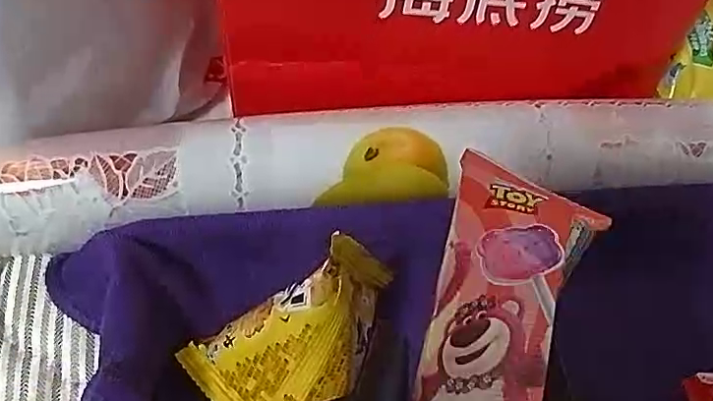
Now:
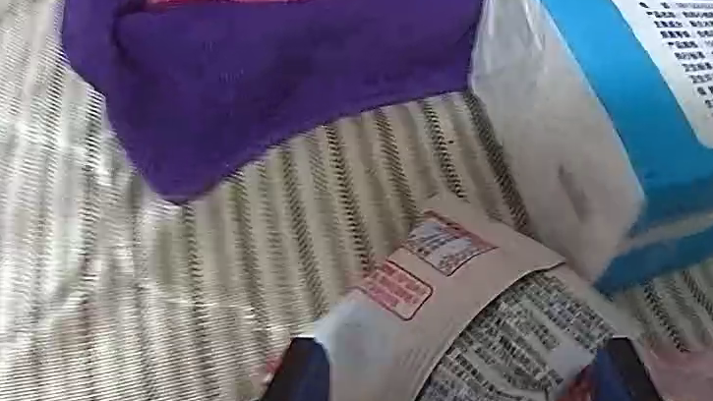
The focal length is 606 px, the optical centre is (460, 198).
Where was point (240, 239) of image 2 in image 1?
out of view
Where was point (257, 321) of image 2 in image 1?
out of view
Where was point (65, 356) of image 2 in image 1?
out of view
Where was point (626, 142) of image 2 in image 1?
out of view
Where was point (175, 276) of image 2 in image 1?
out of view
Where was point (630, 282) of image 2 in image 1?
out of view
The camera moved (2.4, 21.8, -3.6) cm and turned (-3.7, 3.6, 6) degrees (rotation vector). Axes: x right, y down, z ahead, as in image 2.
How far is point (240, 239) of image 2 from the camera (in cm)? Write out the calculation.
In image 1: out of view, so can't triangulate
Depth ≈ 15.7 cm
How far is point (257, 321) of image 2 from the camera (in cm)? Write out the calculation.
In image 1: out of view, so can't triangulate
Depth ≈ 14.5 cm
